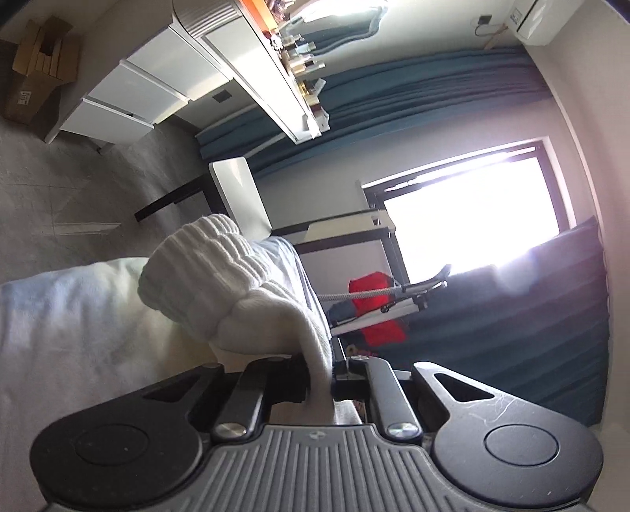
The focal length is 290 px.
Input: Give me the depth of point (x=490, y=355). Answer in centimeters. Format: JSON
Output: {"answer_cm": 169.0}
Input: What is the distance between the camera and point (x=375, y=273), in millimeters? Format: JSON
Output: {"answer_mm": 1530}
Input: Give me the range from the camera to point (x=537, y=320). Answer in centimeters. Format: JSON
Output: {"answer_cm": 160.6}
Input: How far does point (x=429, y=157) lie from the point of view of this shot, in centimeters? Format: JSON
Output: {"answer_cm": 178.7}
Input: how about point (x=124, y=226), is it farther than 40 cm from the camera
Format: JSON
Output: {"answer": true}
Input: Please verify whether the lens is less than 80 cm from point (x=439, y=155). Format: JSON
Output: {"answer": false}
